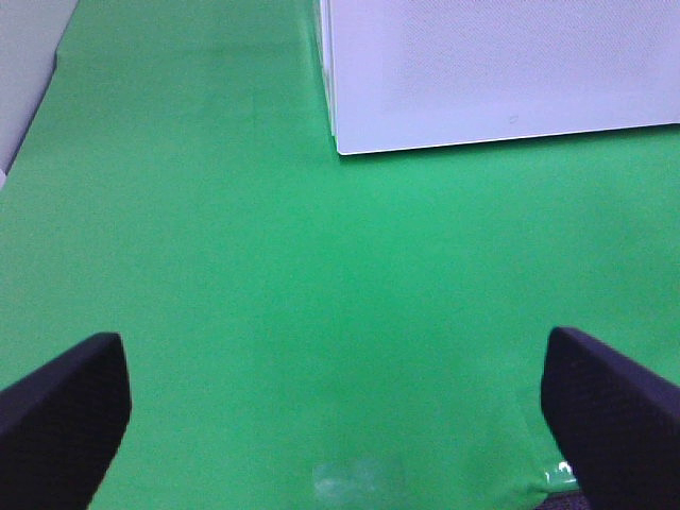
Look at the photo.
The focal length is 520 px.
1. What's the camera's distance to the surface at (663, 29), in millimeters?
470 mm
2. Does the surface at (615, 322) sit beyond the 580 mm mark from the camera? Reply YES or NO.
NO
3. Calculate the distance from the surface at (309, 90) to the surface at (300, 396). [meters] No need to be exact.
0.38 m
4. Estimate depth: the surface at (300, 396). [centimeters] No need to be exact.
39 cm
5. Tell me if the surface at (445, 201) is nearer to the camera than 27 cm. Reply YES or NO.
NO
